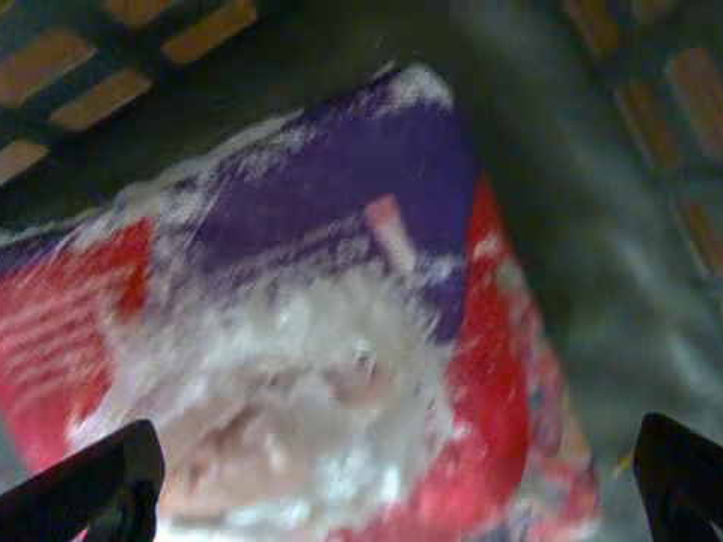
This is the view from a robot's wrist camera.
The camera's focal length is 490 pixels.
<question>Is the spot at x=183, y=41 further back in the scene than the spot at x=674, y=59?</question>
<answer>yes</answer>
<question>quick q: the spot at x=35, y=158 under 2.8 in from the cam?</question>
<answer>no</answer>
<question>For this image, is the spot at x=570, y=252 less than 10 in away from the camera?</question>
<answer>yes</answer>
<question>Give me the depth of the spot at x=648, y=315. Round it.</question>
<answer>6 in</answer>
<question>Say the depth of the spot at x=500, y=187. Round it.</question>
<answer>6 in</answer>
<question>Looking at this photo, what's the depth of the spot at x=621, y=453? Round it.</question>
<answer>6 in</answer>
